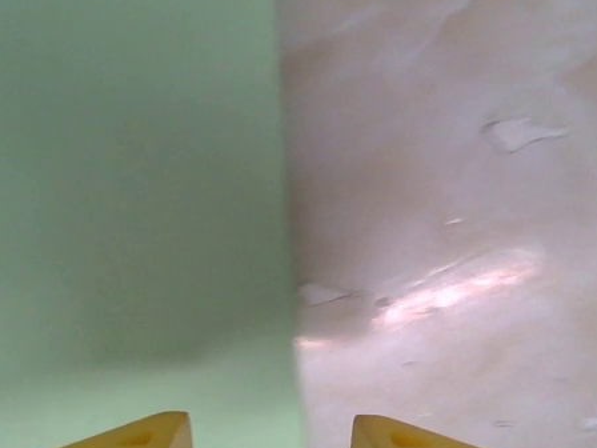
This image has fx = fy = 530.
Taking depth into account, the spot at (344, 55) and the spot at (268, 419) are 8.3 centimetres apart.
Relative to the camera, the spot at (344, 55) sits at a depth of 10.3 centimetres.
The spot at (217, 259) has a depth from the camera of 11.1 centimetres.
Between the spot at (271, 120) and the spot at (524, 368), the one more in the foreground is the spot at (271, 120).
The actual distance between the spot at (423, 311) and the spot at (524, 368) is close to 3.0 centimetres.
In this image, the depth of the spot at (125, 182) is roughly 10.5 centimetres.
